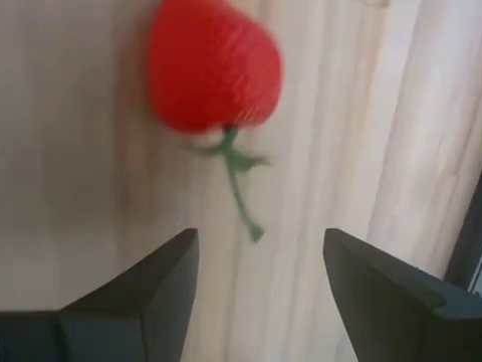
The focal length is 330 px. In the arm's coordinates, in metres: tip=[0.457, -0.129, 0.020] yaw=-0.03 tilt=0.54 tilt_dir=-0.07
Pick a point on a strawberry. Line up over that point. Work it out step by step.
Strawberry: at (214, 60)
Going straight down, the gripper lands at: (225, 206)
Offset right in the picture ≈ -0.016 m
Offset up in the picture ≈ 0.056 m
Picture right, in the arm's axes = (cos(yaw), sin(yaw)) = (cos(-0.03), sin(-0.03)) = (1.000, -0.030)
Picture up, in the arm's axes = (-sin(yaw), cos(yaw)) = (0.030, 1.000)
Move = offset right × picture right + offset up × picture up = -0.016 × (1.000, -0.030) + 0.056 × (0.030, 1.000) = (-0.014, 0.056) m
New position = tip + move = (0.457, -0.129) + (-0.014, 0.056) = (0.443, -0.073) m
Distance to move = √((-0.014)² + 0.056²) = 0.058 m
Lined up before the move (within 0.02 m)? 0.058 ≥ 0.02, so no
